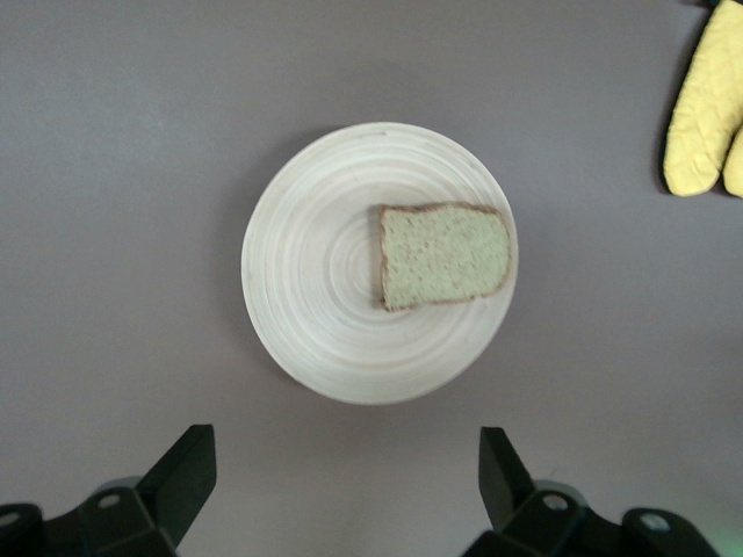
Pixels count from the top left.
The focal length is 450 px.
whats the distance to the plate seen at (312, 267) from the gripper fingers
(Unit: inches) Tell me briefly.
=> About 12.9 inches straight-line.
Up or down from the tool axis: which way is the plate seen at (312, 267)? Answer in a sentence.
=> Shift up.
